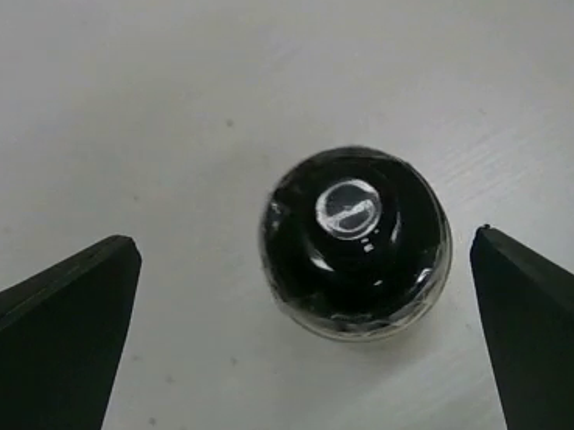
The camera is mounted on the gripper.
Straight-line range from the fingertips to the lone dark-capped bottle located at (355, 243): 3.1 centimetres.
